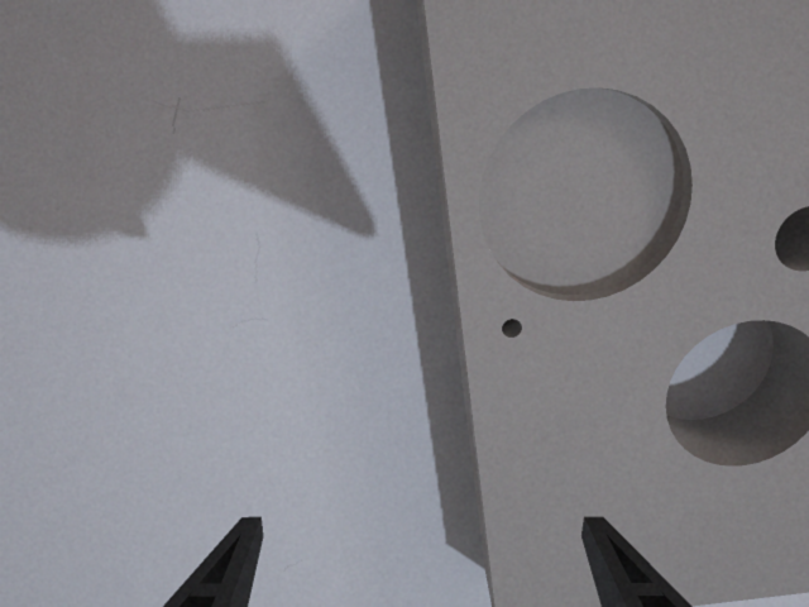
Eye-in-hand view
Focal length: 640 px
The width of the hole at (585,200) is 5 centimetres.
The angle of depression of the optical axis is 71°.
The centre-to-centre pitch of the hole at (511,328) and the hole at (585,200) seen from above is 4 centimetres.
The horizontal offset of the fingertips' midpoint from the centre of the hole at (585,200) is 7 centimetres.
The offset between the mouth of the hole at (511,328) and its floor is 1 centimetre.
